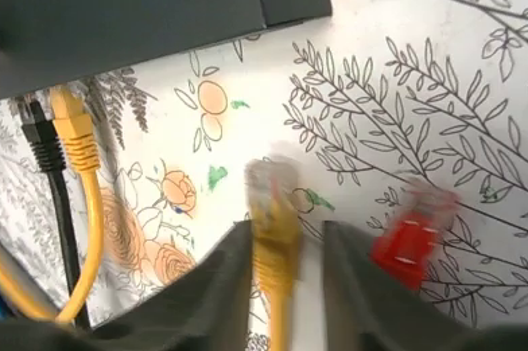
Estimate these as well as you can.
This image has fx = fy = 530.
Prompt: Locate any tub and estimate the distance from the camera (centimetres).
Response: Not visible.

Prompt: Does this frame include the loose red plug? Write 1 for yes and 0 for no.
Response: 1

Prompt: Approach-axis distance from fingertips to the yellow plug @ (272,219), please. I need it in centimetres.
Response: 1.0

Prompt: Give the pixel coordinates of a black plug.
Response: (34,124)

